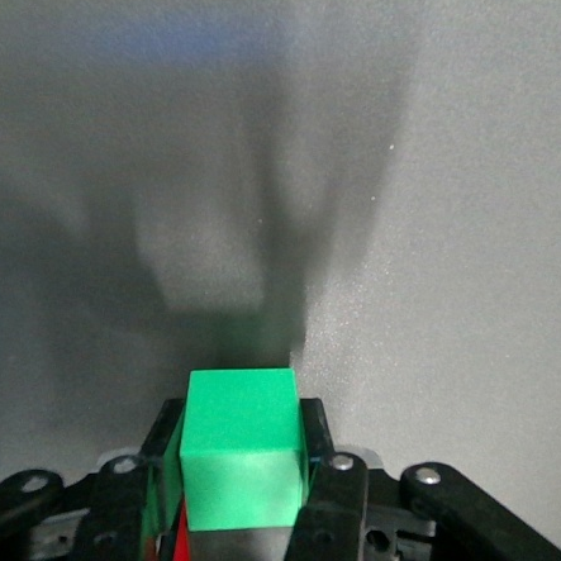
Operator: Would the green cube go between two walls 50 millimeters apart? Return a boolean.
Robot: true
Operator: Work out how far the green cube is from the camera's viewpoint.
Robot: 133 millimeters
